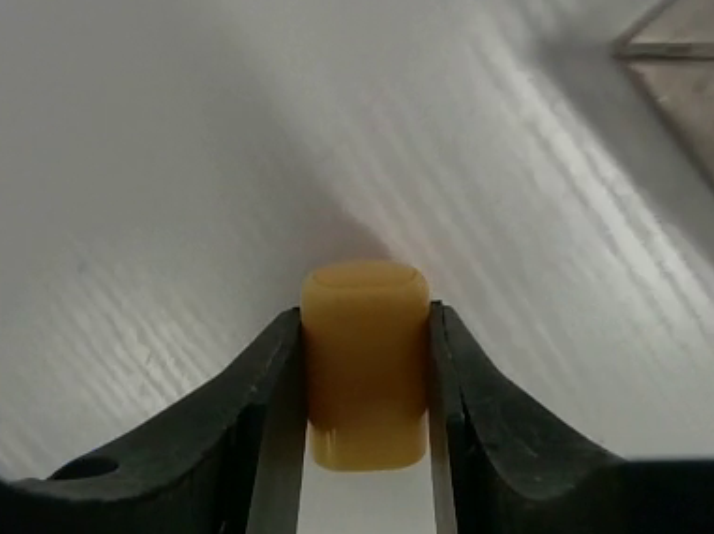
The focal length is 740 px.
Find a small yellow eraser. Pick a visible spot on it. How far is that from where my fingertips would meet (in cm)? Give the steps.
Where the fingertips would meet: at (369, 324), depth ≈ 14.9 cm
Small yellow eraser: at (364, 308), depth ≈ 13.2 cm
Ahead = object depth − fingertip depth = 13.2 − 14.9 = -1.7 cm
Right of the fingertips ≈ 0.0 cm
Down from the fingertips ≈ -0.5 cm
Total distance = √(ahead² + right² + down²) = √((-1.7)² + 0.0² + (-0.5)²) = 1.8 cm
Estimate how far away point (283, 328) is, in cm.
12.7
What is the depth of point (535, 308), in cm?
16.0
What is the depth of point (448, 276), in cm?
15.7
